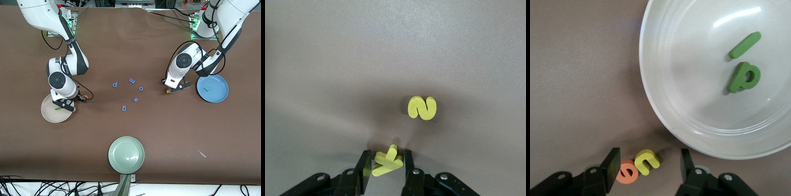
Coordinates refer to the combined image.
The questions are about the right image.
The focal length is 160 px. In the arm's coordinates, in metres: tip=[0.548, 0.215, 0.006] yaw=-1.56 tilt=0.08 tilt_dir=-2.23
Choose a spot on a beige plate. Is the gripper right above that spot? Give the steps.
Beige plate: at (652, 102)
Spot straight below the gripper: (651, 152)
Error right in the image ≈ 0.002 m
Error up in the image ≈ 0.061 m
Image right, in the arm's axes = (cos(yaw), sin(yaw)) = (cos(-1.56), sin(-1.56)) = (0.011, -1.000)
Image up, in the arm's axes = (-sin(yaw), cos(yaw)) = (1.000, 0.011)
Move = error right × image right + error up × image up = 0.002 × (0.011, -1.000) + 0.061 × (1.000, 0.011) = (0.061, -0.001) m
New position = tip + move = (0.548, 0.215) + (0.061, -0.001) = (0.609, 0.214) m
Distance to move = √(0.061² + (-0.001)²) = 0.061 m
Lined up (within 0.02 m)? 0.061 ≥ 0.02, so no
